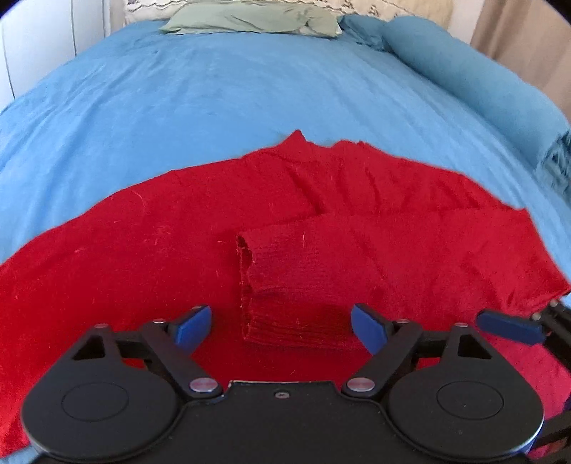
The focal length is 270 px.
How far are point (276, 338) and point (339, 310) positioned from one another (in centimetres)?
3.8

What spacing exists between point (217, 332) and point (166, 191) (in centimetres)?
10.1

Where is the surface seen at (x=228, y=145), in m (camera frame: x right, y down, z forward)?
(-0.046, -0.085, 0.216)

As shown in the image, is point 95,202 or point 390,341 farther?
point 95,202

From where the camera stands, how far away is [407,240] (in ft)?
0.595

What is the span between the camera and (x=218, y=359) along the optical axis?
0.407 feet

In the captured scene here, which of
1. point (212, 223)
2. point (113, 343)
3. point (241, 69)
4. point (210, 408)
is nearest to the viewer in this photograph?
point (210, 408)

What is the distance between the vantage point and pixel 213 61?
38.0 cm

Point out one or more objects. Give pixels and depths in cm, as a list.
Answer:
- blue bedspread (249, 89): 30.5 cm
- green pillow (249, 18): 65.4 cm
- rolled blue blanket (481, 82): 43.9 cm
- red sweater (178, 250): 14.9 cm

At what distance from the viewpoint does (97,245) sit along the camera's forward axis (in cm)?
13.6

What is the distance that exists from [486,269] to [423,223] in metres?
0.072

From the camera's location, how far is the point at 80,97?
26.0cm

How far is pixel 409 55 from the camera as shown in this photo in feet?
2.169

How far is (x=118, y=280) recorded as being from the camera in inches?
5.08

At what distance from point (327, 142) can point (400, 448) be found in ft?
0.819

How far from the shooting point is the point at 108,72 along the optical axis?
32.7 centimetres

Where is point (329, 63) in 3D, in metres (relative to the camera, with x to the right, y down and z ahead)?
(0.103, -0.387, 0.467)

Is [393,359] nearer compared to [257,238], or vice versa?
[393,359]
